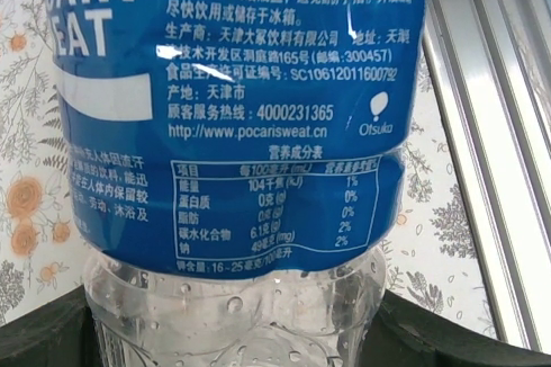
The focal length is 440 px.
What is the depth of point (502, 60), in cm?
33.3
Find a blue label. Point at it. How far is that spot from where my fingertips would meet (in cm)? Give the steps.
Where the fingertips would meet: at (235, 267), depth ≈ 14.9 cm
Blue label: at (237, 75), depth ≈ 5.7 cm
Ahead = object depth - fingertip depth = 5.7 - 14.9 = -9.2 cm
Right of the fingertips ≈ 0.0 cm
Down from the fingertips ≈ -3.6 cm
Straight-line distance = sqrt(ahead^2 + right^2 + down^2) = sqrt((-9.2)^2 + 0.0^2 + (-3.6)^2) = 9.9 cm
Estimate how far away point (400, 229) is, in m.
0.324
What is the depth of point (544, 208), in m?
0.303
